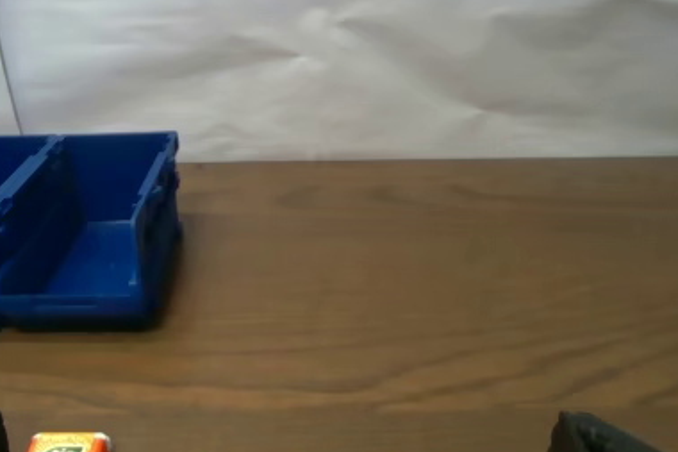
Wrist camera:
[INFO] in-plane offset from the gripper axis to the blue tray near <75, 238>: Left 18 cm / down 16 cm
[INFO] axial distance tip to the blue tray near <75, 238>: 34 cm
